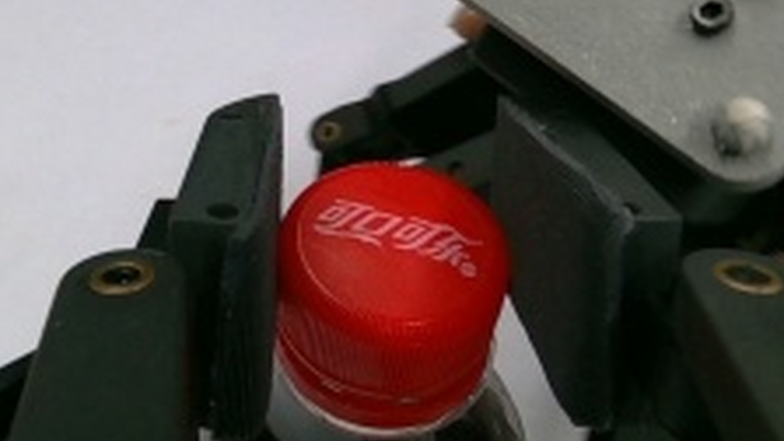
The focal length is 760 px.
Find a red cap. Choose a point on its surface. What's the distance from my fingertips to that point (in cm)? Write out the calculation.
Where the fingertips would meet: at (401, 204), depth ≈ 11.4 cm
Red cap: at (393, 260), depth ≈ 9.3 cm
Ahead = object depth − fingertip depth = 9.3 − 11.4 = -2.1 cm
Right of the fingertips ≈ -0.3 cm
Down from the fingertips ≈ 0.6 cm
Total distance = √(ahead² + right² + down²) = √((-2.1)² + (-0.3)² + 0.6²) = 2.2 cm
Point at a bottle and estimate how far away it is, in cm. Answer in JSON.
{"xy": [369, 320], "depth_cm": 8.8}
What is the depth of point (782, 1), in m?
0.108
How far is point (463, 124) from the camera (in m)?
0.175
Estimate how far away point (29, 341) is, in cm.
29.7
